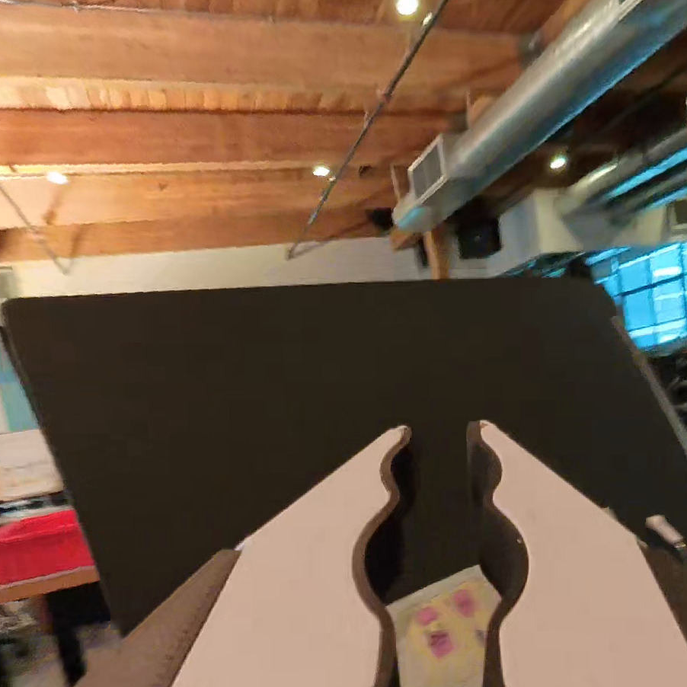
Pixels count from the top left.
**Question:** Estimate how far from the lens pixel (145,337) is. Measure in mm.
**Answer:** Approximately 311 millimetres.

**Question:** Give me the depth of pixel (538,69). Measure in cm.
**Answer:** Close to 400.0 centimetres.

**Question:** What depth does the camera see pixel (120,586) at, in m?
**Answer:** I'd say 0.245 metres.

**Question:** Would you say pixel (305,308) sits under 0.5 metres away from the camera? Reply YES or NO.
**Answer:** YES

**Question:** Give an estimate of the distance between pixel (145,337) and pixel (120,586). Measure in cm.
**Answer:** Somewhere around 11.5 centimetres.

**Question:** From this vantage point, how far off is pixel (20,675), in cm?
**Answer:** The camera is 300.8 centimetres from pixel (20,675).

